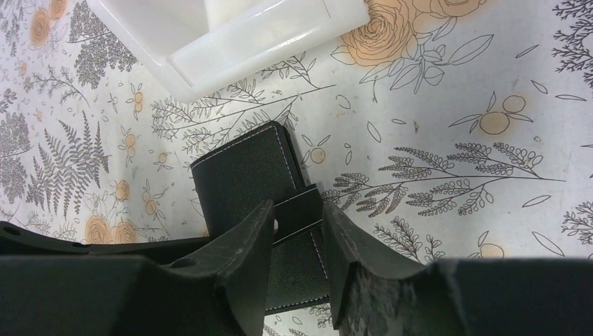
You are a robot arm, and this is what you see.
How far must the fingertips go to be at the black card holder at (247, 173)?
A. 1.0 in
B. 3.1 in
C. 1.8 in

C

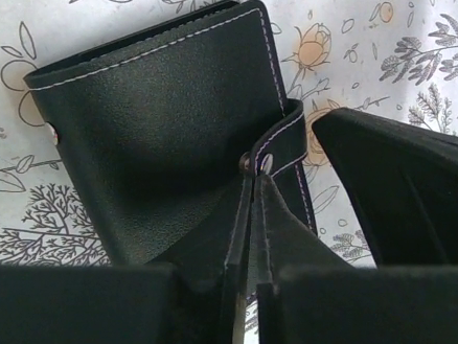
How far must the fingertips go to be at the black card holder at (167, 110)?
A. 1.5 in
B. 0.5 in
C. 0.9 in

A

